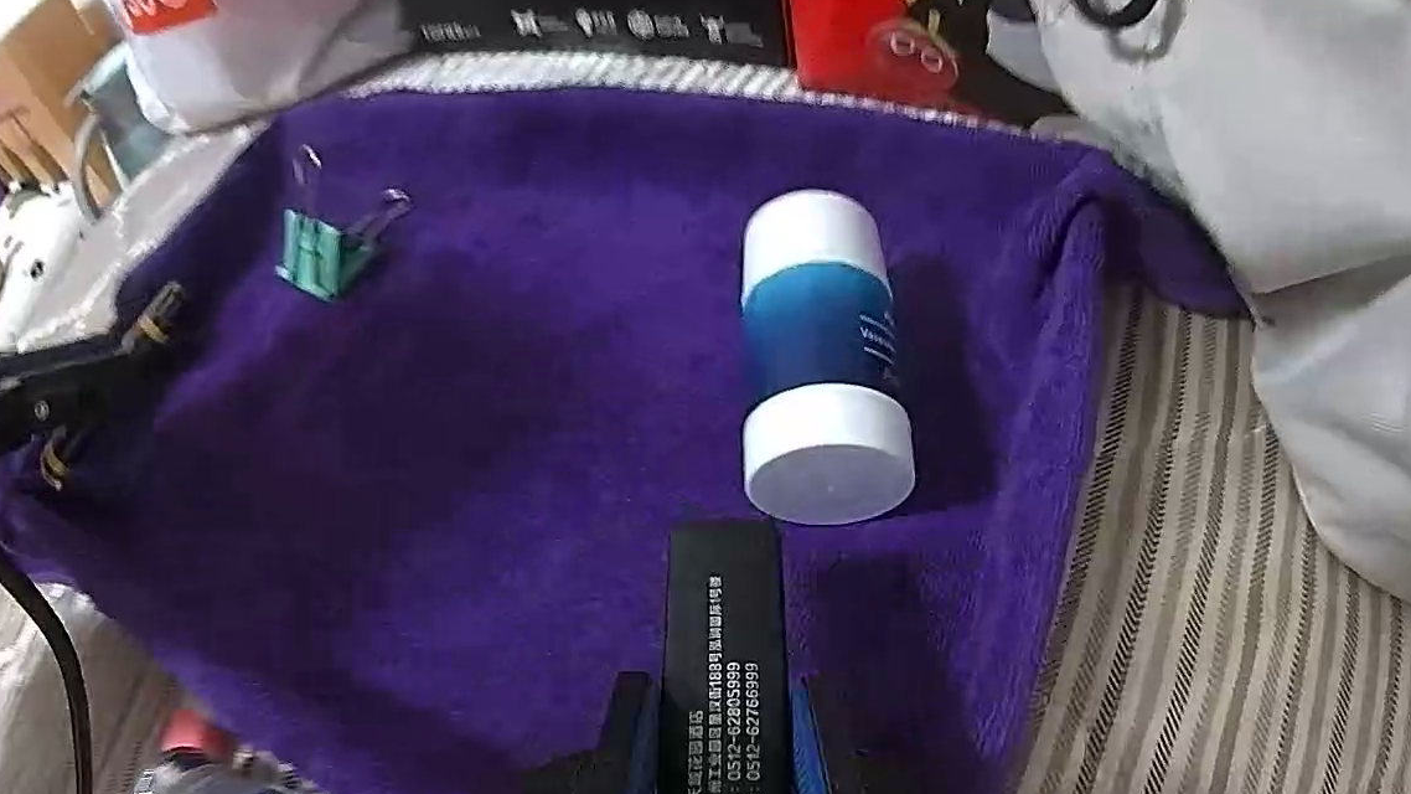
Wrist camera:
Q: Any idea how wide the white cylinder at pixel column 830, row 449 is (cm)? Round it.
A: 3
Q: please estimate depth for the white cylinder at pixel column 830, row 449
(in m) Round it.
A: 0.15
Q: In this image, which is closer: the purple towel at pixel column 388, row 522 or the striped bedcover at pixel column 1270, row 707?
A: striped bedcover
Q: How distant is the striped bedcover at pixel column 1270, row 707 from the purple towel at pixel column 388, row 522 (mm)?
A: 229
